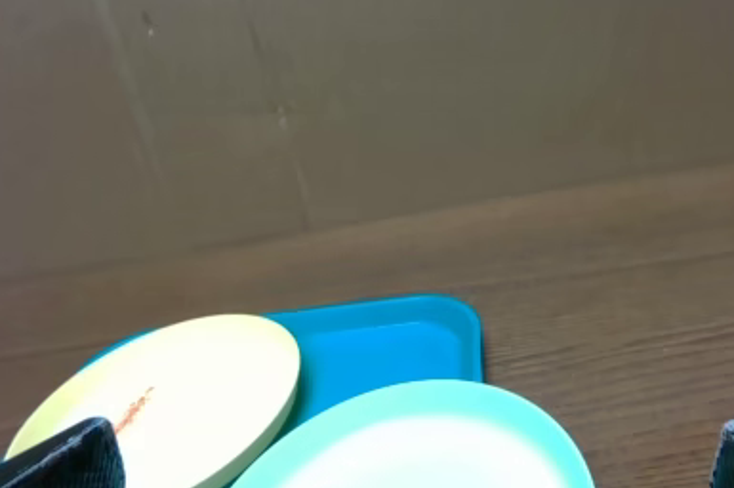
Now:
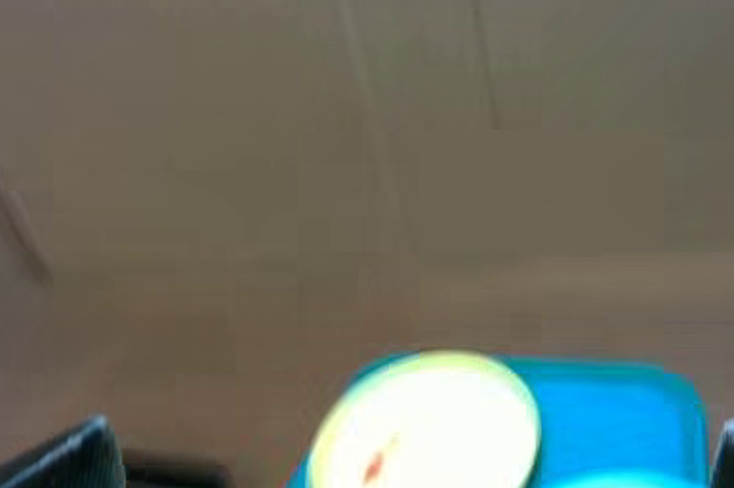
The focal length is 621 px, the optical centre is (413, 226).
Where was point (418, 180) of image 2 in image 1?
[180, 136]
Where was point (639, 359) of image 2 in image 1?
[419, 289]
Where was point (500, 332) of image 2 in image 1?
[275, 289]
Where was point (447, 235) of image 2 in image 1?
[218, 200]
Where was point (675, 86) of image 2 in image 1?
[436, 15]
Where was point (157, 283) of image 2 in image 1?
out of view
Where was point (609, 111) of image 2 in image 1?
[374, 44]
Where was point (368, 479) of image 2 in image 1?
hidden
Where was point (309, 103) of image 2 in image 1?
[43, 51]
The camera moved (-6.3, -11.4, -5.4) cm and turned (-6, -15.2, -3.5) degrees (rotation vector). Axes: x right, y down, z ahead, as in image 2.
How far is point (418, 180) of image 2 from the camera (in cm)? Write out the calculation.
Same point in image 1: (180, 136)
Lens distortion: small
Corrected for the turn = (180, 136) rotated by (6, 15.2, 3.5) degrees = (359, 67)
Disparity in y = 67 - 180 = -113 px
Pixels from centre = 67 - 226 = -159 px
Depth = (focal length * move down - pixels from centre * move ahead) / disparity = (621 * (-11.4) - (-159) * (-5.4)) / (-113) = (-7079.4 - 858.6) / (-113) = -7938 / (-113) = 70.2 cm
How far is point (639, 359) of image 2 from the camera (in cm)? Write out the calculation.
Same point in image 1: (419, 289)
Lens distortion: small
Corrected for the turn = (419, 289) rotated by (6, 15.2, 3.5) degrees = (586, 230)
Disparity in y = 230 - 359 = -129 px
Pixels from centre = 230 - 226 = 4 px
Depth = (focal length * move down - pixels from centre * move ahead) / disparity = (621 * (-11.4) - 4 * (-5.4)) / (-129) = (-7079.4 - (-21.6)) / (-129) = -7057.8 / (-129) = 54.7 cm
